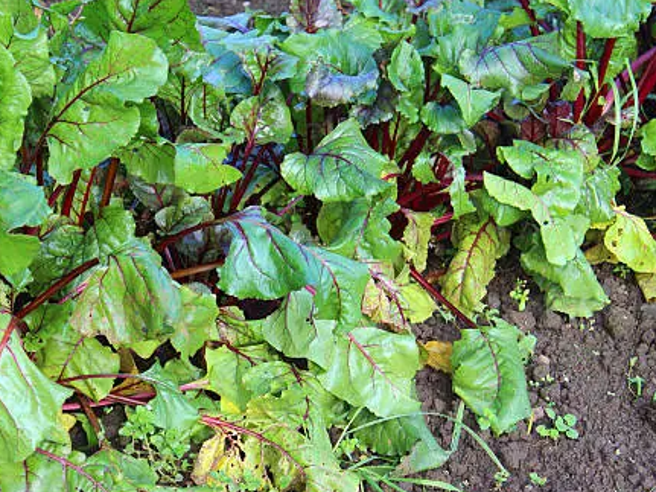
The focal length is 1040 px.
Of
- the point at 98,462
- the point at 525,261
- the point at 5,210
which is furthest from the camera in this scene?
the point at 525,261

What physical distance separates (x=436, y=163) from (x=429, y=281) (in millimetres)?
378

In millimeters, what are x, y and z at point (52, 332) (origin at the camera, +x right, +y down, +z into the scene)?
(-695, 219, 2614)

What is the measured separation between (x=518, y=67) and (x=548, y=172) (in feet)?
1.08

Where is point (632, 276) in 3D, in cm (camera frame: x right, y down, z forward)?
(98, 10, 336)

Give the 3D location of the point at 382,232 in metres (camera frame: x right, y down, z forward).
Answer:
(0.15, -0.04, 2.90)

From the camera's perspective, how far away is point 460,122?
2874mm

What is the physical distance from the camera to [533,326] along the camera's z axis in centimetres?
322

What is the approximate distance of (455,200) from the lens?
299cm

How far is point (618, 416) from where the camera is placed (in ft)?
9.92

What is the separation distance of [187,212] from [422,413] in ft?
2.79

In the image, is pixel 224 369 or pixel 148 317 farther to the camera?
pixel 224 369

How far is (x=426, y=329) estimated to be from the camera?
319 cm

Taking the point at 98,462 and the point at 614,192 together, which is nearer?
the point at 98,462

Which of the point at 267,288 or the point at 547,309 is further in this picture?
the point at 547,309

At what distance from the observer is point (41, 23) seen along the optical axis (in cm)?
266

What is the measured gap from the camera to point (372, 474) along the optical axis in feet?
9.24

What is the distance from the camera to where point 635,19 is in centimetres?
279

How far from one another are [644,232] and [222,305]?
132 cm

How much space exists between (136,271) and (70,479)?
1.84 ft

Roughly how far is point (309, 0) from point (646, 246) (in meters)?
1.28

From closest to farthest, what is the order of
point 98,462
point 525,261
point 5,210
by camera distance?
1. point 5,210
2. point 98,462
3. point 525,261

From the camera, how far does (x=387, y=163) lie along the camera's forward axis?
294 cm
